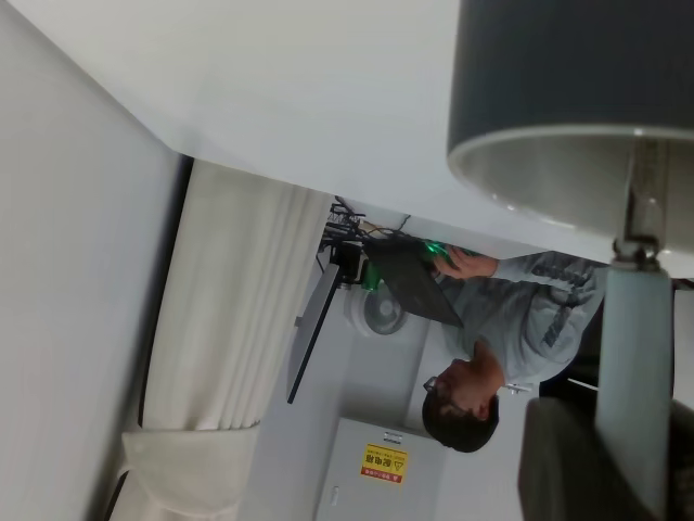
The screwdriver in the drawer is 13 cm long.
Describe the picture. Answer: An upside-down view of a room shows a dark cup with a pale-handled utensil close to the camera, and a person wearing glasses at a laptop near a monitor and a curtain.
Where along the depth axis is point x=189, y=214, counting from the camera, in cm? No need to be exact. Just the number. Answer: 76
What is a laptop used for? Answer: A laptop is normally used for computing tasks such as writing, browsing or programming.
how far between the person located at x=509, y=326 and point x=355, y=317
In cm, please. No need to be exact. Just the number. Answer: 90
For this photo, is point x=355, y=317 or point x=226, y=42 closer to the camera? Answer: point x=226, y=42
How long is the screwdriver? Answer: The screwdriver is 13 cm long.
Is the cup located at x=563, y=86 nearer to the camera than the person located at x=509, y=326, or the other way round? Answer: cup
